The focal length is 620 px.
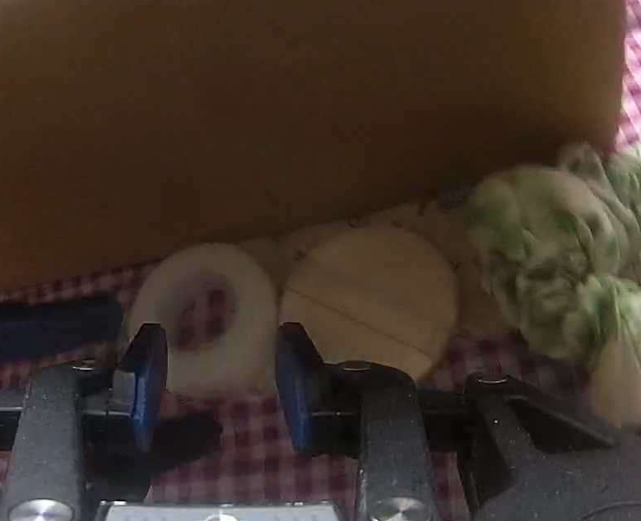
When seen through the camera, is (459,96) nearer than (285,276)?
Yes

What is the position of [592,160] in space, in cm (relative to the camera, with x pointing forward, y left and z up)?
(14.3, -6.9, 2.3)

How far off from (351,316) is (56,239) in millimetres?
97

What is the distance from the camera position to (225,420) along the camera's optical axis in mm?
172

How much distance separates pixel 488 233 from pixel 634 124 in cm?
7.9

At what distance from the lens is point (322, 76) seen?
5.23 inches

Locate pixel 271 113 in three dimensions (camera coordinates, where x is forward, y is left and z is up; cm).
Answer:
(14.2, 1.1, 3.5)

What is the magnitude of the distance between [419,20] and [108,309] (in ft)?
0.395

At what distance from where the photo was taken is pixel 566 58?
0.132 metres

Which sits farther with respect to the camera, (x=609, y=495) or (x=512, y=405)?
(x=512, y=405)

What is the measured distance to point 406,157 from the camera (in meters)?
0.161

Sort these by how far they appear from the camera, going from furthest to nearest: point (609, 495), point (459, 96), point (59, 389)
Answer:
point (459, 96)
point (59, 389)
point (609, 495)

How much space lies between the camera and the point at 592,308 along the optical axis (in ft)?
0.405

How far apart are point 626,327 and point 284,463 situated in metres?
0.094

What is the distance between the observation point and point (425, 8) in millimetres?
118

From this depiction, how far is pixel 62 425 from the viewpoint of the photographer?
8.0cm

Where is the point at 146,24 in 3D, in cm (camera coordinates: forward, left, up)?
(11.5, 3.5, 4.8)

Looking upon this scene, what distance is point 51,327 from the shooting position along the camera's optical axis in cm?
16.2

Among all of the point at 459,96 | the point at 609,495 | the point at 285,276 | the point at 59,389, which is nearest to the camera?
the point at 609,495

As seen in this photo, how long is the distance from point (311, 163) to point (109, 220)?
0.065m

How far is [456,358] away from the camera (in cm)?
15.6

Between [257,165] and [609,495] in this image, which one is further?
[257,165]
